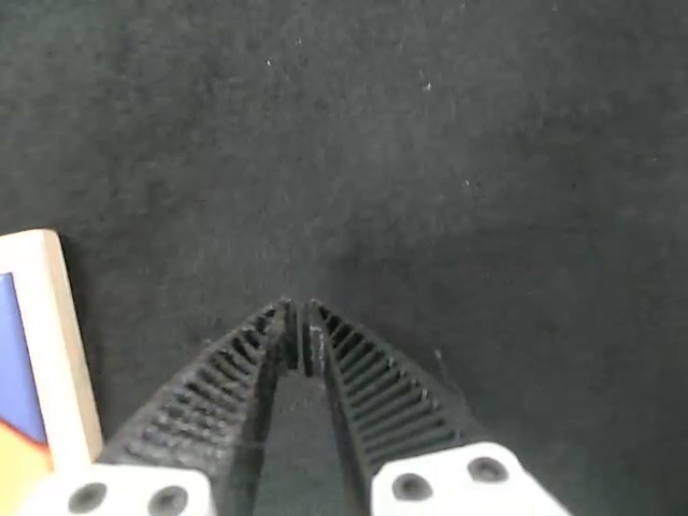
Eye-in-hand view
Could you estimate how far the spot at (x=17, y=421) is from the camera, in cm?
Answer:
13.8 centimetres
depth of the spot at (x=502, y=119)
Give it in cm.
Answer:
14.7 centimetres
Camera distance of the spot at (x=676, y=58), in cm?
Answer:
14.8 centimetres
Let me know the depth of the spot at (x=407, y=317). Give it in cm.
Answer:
14.4 centimetres
